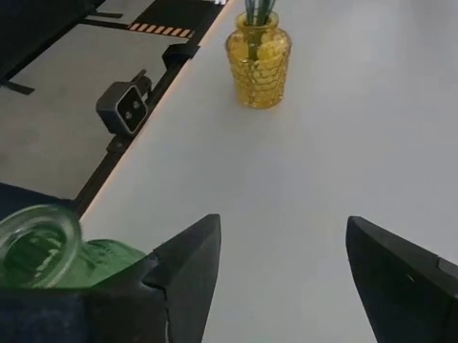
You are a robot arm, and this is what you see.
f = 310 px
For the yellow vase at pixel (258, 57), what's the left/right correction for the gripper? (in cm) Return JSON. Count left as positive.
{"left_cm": 1.0}

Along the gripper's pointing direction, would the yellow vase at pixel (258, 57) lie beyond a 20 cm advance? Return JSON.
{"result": true}

